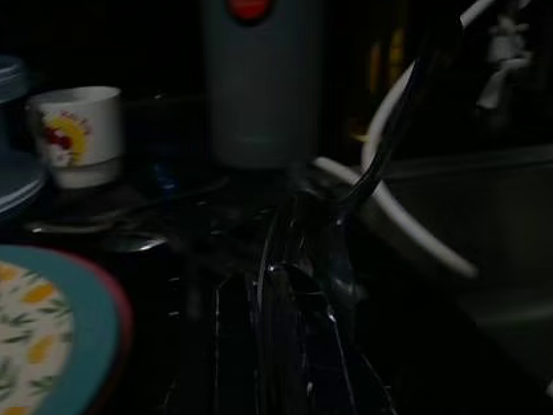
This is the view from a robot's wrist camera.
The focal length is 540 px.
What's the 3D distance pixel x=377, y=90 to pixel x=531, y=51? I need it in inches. Around 6.8 inches.
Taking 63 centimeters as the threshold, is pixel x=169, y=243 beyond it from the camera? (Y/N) N.
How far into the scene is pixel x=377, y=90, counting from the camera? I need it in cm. That's 57.1 centimeters.
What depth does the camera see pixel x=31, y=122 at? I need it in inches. 18.0 inches, roughly.
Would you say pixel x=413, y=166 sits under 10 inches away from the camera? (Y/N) N.
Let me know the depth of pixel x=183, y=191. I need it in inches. That's 17.9 inches.
